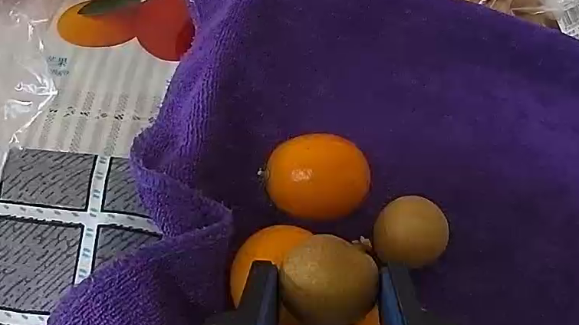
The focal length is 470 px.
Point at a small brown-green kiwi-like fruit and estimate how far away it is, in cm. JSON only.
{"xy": [328, 279], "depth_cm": 11.0}
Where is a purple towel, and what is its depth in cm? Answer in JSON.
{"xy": [537, 137], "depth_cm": 22.8}
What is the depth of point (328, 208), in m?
0.159
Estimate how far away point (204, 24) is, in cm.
19.1
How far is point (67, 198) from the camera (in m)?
0.152
